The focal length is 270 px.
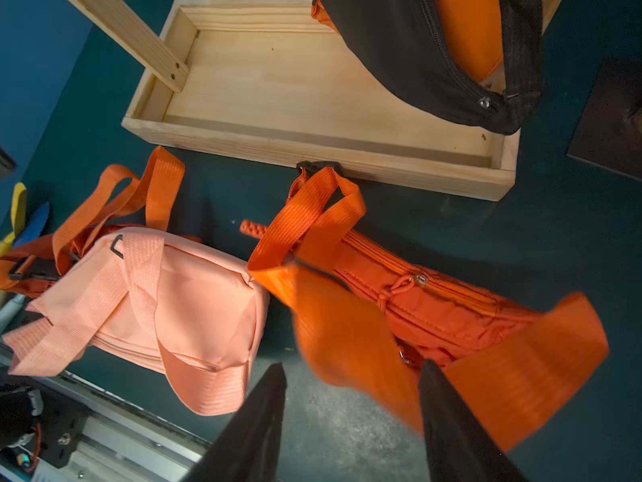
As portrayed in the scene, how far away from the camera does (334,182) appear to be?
1.130ft

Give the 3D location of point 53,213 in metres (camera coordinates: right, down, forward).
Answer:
(-0.490, -0.049, 0.539)

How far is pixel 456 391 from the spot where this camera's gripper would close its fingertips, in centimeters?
3.2

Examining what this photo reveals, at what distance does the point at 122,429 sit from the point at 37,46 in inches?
27.45

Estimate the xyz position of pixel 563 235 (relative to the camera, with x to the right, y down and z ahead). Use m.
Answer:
(0.280, -0.005, 0.288)

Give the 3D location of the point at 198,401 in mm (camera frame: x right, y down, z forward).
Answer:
(-123, 150, 291)

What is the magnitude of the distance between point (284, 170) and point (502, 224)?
1.003 ft

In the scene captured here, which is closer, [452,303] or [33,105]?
[452,303]

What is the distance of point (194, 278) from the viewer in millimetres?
328

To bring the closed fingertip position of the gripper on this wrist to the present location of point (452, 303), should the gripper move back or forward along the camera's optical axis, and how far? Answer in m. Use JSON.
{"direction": "forward", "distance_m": 0.185}

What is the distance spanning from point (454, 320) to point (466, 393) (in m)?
0.113

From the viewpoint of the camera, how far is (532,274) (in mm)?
291

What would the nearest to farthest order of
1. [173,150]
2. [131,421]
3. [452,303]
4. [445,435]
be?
[445,435] < [452,303] < [131,421] < [173,150]

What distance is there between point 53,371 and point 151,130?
0.325m

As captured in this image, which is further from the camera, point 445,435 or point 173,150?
point 173,150

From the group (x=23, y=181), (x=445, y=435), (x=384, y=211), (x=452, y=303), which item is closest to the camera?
(x=445, y=435)

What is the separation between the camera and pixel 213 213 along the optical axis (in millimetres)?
434

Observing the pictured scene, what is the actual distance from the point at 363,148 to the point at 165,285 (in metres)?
0.292

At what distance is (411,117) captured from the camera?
360 mm

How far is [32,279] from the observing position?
40.8cm

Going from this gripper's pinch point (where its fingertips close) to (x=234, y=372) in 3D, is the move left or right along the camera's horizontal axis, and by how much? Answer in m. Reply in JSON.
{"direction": "left", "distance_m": 0.104}

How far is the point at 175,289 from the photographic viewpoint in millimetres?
325

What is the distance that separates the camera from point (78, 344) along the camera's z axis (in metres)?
0.370

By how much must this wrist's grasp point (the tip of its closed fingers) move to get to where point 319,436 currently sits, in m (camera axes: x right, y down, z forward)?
(-0.013, 0.167, 0.234)

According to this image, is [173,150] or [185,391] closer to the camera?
[185,391]

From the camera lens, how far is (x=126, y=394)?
41.8 centimetres

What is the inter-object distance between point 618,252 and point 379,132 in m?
0.306
